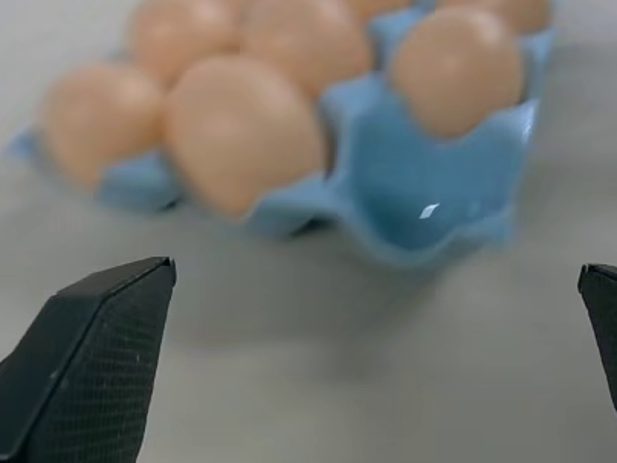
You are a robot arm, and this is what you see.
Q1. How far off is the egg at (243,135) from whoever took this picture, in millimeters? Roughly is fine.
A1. approximately 155 millimetres

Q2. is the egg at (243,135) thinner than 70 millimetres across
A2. yep

